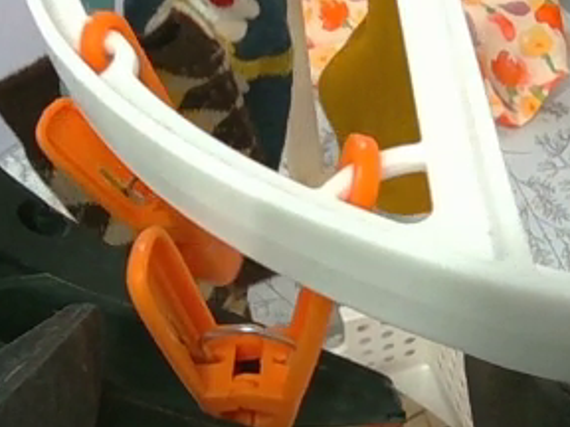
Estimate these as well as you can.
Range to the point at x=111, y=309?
approximately 6.2 inches
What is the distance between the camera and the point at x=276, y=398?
approximately 5.9 inches
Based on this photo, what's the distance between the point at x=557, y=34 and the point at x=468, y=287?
approximately 25.7 inches
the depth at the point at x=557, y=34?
approximately 27.7 inches
